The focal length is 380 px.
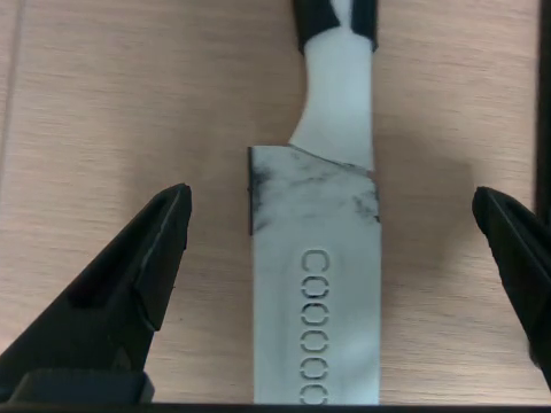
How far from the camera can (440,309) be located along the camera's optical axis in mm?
154

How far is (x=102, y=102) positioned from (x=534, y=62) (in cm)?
19.1

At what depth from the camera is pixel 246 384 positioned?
152 millimetres

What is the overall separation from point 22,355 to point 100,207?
9.8 cm

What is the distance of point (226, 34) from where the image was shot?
167 mm

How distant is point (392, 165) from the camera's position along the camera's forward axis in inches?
6.27

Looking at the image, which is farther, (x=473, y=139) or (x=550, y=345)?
(x=473, y=139)

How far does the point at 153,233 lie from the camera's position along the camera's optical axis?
0.100 meters

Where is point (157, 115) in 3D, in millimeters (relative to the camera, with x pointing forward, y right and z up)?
(164, -49, 39)

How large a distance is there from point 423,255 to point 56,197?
153 millimetres

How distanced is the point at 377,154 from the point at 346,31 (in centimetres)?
5.1

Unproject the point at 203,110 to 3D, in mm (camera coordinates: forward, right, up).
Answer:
(164, -30, 41)

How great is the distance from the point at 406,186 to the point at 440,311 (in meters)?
0.055

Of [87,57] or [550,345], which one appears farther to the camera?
[87,57]

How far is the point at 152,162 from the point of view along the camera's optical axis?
0.530 ft

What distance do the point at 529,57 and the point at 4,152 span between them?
23.0cm

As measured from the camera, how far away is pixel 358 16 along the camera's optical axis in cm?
14.2

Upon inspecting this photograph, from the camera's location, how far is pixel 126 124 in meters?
0.163

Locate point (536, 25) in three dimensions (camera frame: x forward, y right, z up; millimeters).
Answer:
(161, 119, 82)

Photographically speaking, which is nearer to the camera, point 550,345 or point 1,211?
point 550,345

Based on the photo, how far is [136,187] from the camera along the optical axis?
6.31 inches
